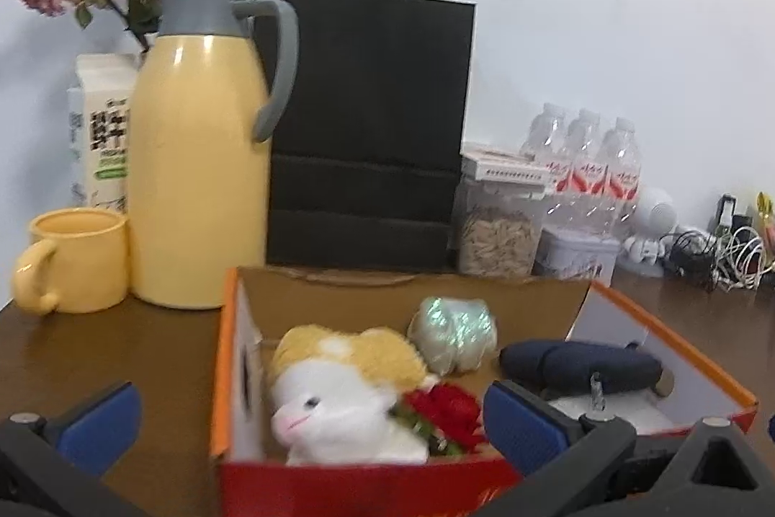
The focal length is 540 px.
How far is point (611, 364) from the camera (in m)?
0.305
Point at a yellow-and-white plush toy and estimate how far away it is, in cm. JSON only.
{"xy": [338, 387], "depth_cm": 28.9}
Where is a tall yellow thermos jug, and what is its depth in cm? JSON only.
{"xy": [202, 114], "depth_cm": 44.7}
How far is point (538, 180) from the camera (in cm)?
58.2
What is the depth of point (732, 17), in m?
0.653
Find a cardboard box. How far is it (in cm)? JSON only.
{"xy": [266, 495], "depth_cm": 20.9}
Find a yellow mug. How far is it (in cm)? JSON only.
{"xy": [73, 270], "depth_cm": 45.2}
